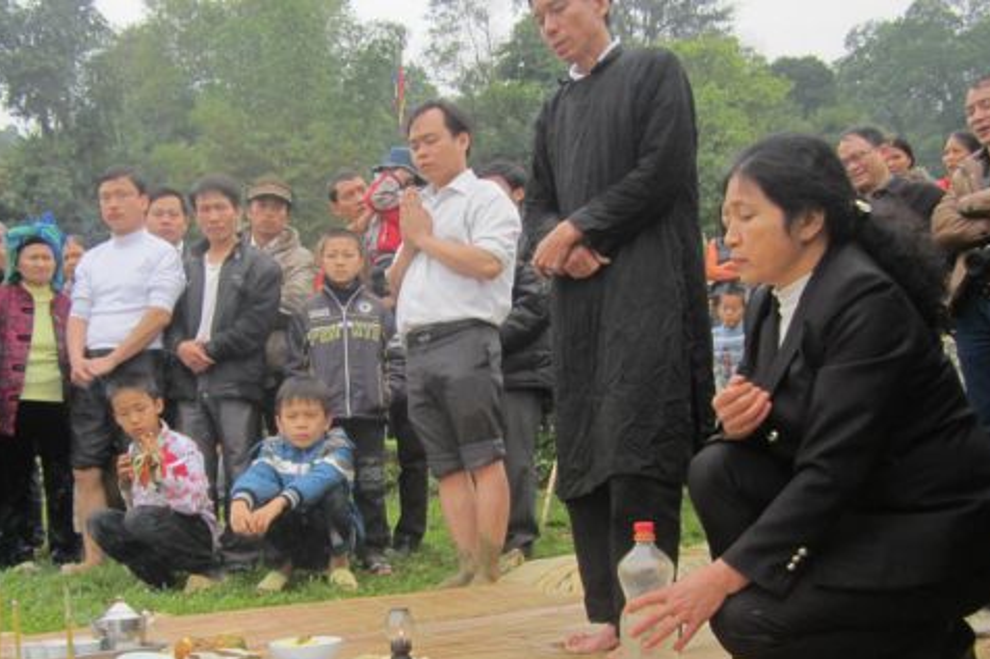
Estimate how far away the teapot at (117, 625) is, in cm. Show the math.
Edge pixels: (93, 625), (148, 625)
Real span ≈ 16.7 cm
Span in the image = 148 − 93 = 55 px
Focal length ≈ 1200 px
Distance from the camera = focal length × real span / span in the image = 1200 × 16.7 / 55 = 364.4 cm
